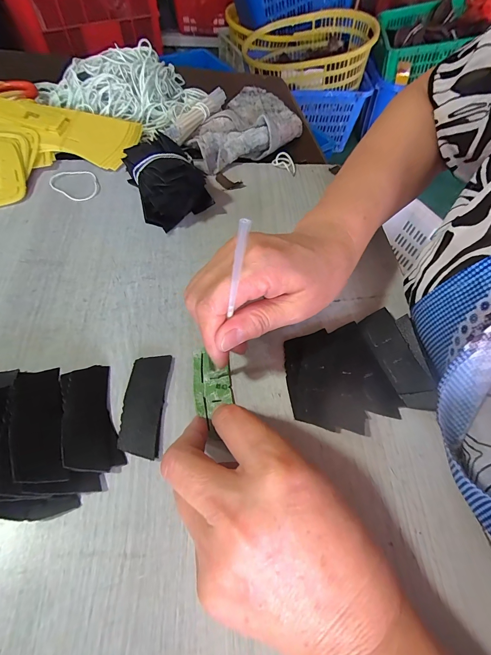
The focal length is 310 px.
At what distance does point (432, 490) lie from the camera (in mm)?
204

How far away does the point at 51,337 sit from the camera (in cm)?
24.5

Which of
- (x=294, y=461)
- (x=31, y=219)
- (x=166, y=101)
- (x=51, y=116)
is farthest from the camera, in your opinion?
(x=166, y=101)

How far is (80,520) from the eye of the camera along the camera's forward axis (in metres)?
0.185

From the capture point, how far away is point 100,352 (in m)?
0.241

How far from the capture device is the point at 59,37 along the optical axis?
5.221ft

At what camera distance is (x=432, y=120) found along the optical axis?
0.269 meters

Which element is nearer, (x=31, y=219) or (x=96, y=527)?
(x=96, y=527)

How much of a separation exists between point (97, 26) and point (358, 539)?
96.64 inches

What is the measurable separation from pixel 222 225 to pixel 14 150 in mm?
245

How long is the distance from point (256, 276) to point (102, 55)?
42.0cm

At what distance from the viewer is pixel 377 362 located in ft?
0.802

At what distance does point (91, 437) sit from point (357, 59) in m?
1.838

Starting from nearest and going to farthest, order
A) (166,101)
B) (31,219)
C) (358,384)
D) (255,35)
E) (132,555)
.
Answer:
1. (132,555)
2. (358,384)
3. (31,219)
4. (166,101)
5. (255,35)

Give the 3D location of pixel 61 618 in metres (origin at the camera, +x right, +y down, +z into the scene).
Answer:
(-0.098, 0.154, 0.163)

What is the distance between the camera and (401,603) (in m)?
0.138

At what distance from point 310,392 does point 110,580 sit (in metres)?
0.165

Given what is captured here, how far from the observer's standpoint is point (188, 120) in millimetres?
389

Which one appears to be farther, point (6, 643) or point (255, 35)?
point (255, 35)

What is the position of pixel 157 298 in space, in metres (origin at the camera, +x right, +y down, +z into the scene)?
(-0.078, -0.025, 0.270)

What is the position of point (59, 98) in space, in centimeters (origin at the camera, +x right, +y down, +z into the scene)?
(-23.8, -29.3, 39.3)

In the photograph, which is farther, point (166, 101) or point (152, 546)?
point (166, 101)

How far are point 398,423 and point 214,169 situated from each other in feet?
1.065
